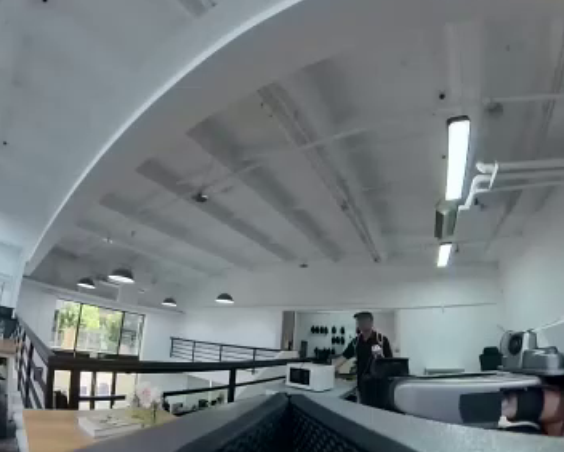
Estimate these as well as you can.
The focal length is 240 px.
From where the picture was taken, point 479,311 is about 4358 mm away.
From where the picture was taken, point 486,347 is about 3953 mm away.
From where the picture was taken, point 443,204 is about 2649 mm away.
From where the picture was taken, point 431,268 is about 5318 mm away.
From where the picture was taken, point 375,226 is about 4546 mm away.
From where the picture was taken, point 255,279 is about 7058 mm away.
